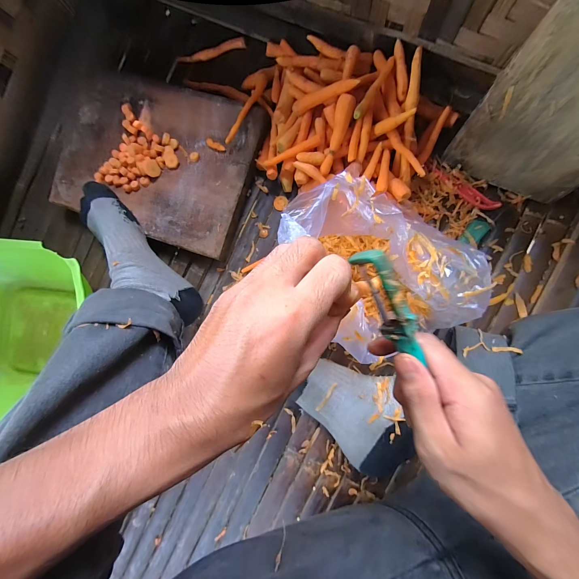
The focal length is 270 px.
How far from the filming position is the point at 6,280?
451 mm

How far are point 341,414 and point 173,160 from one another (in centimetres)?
42.8

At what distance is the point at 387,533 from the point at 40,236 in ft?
2.126

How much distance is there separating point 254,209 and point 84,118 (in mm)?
292

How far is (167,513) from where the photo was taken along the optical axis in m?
0.436

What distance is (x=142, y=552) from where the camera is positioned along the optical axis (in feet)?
1.453

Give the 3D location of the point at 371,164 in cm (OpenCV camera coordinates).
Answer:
(11.0, -16.6, 36.3)

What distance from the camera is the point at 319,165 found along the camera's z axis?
1.199 ft

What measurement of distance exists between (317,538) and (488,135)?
1.556ft

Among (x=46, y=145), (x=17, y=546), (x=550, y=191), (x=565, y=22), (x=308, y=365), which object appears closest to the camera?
(x=17, y=546)

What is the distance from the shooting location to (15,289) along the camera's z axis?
1.494 feet

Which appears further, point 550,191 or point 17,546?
point 550,191

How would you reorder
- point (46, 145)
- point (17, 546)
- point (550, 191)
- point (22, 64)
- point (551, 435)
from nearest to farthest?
point (17, 546), point (551, 435), point (550, 191), point (22, 64), point (46, 145)

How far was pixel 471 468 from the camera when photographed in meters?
0.159

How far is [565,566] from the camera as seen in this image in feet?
0.504

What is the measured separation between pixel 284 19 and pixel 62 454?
54.6cm

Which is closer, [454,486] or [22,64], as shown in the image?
[454,486]

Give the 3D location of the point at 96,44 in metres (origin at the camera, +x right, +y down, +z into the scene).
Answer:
(-0.319, -0.405, 0.449)

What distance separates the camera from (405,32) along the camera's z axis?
1.126 ft

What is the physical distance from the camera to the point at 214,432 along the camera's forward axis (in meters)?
0.129

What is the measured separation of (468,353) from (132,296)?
1.295 feet

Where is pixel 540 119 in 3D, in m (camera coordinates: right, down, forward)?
(0.266, -0.180, 0.288)

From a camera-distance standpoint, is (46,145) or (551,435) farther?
(46,145)
